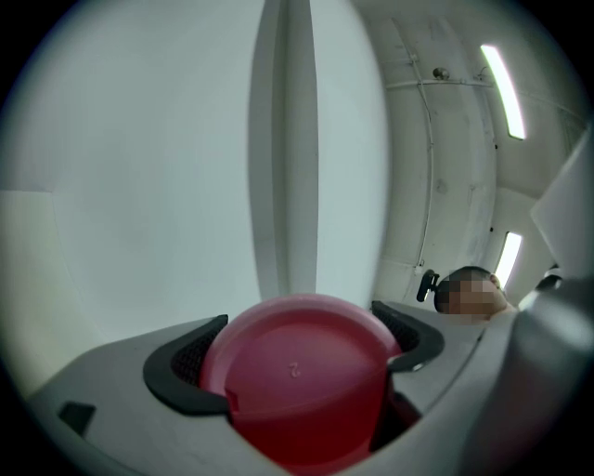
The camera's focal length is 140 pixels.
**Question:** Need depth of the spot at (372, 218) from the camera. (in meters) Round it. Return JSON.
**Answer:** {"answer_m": 0.99}

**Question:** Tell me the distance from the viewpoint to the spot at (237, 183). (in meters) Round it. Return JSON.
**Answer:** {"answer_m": 0.40}

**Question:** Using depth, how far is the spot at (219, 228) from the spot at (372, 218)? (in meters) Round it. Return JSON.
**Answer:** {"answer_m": 1.01}

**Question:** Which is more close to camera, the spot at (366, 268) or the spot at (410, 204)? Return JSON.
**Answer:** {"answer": "spot at (366, 268)"}

